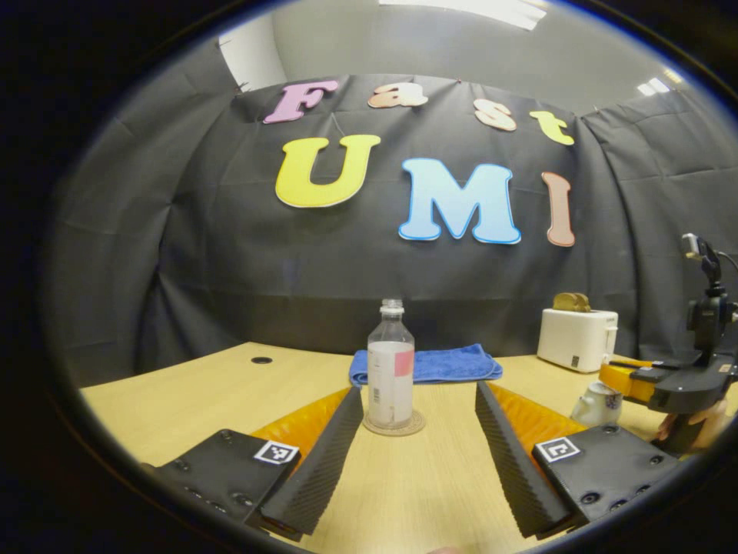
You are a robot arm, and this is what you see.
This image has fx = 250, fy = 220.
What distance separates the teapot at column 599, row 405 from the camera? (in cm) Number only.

16.4

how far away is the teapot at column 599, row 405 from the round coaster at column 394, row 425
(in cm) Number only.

28.2

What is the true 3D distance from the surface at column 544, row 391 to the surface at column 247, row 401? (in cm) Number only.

54.1

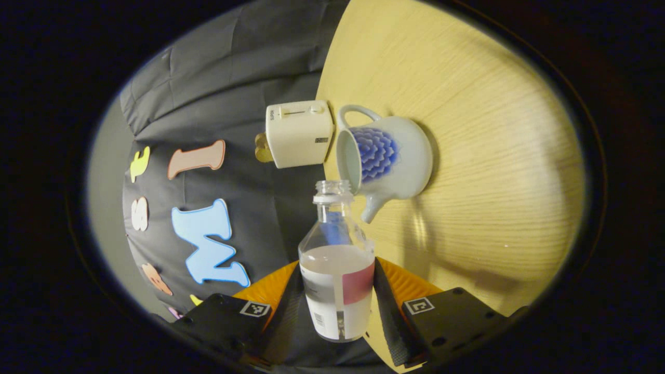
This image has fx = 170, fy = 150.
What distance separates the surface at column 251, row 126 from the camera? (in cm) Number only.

58.6

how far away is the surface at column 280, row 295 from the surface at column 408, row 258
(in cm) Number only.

19.0

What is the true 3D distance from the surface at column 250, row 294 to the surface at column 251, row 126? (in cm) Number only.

69.6

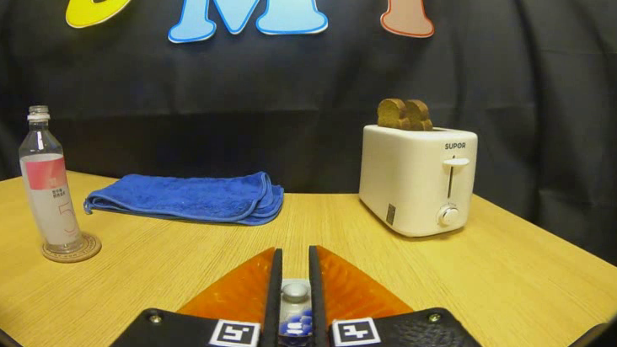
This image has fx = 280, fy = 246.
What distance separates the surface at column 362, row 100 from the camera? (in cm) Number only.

52.9

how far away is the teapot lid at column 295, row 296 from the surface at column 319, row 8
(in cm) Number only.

57.7

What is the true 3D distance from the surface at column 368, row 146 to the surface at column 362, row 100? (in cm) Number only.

13.4

